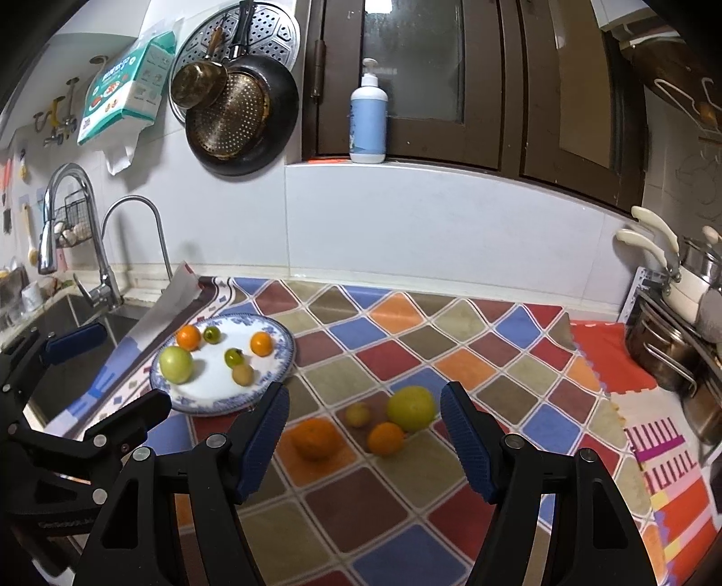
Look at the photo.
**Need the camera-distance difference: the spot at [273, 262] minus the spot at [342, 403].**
193 millimeters

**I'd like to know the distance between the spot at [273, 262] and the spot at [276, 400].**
440 millimeters

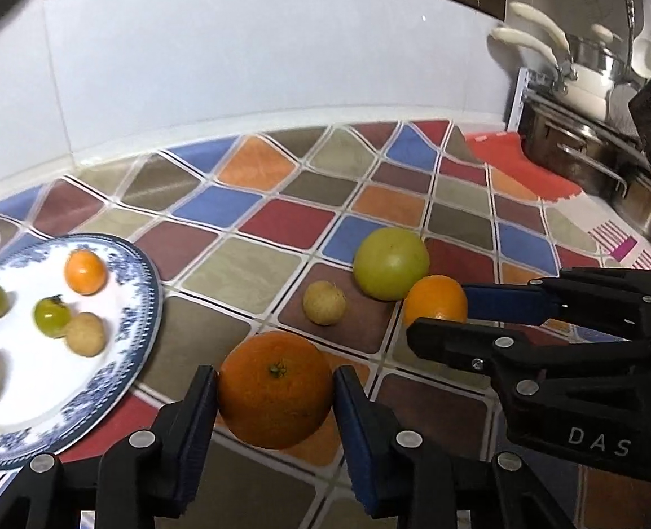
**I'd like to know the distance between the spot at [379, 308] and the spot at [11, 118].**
406 millimeters

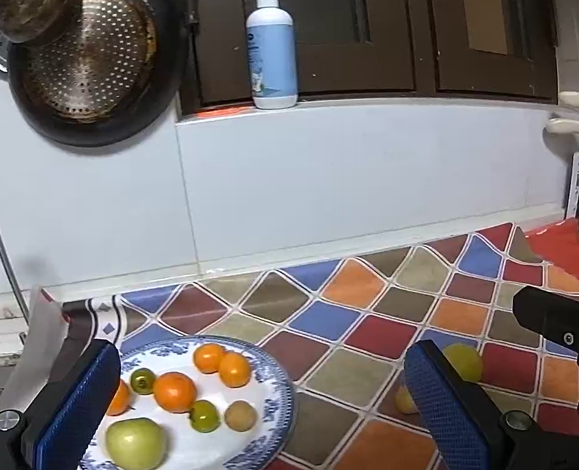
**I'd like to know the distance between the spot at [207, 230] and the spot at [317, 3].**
374 millimeters

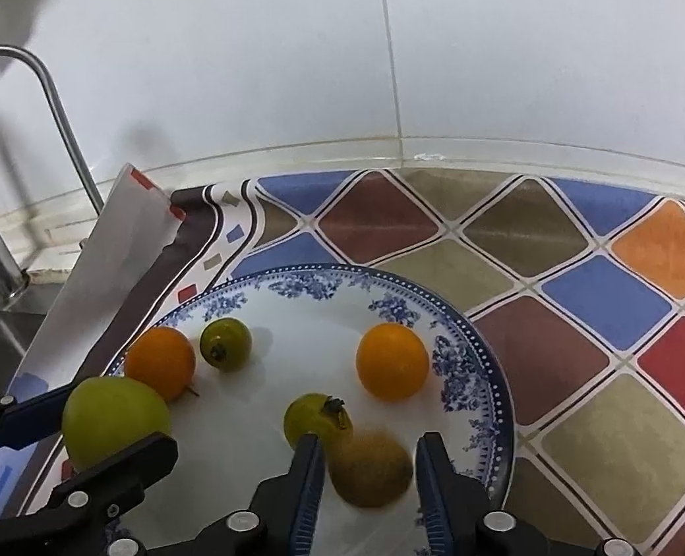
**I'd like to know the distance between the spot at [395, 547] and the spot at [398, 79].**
278 millimeters

